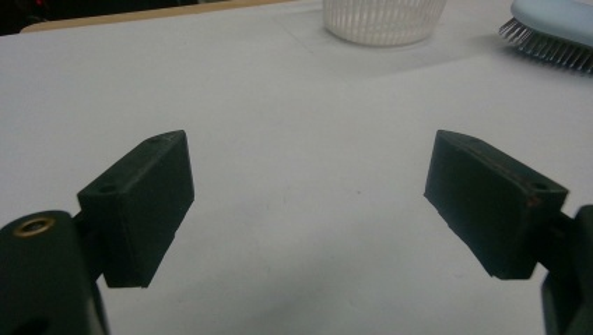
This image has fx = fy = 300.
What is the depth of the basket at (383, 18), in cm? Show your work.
Actual size ≈ 11.7 cm
Edges: (323, 23), (437, 23)
Apparent size = 437 − 323 = 114 px
Distance from the camera = focal length × actual size ÷ apparent size = 300 × 11.7 ÷ 114 = 30.8 cm
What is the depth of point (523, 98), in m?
0.252
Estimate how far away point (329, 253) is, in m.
0.144
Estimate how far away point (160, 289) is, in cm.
12.8
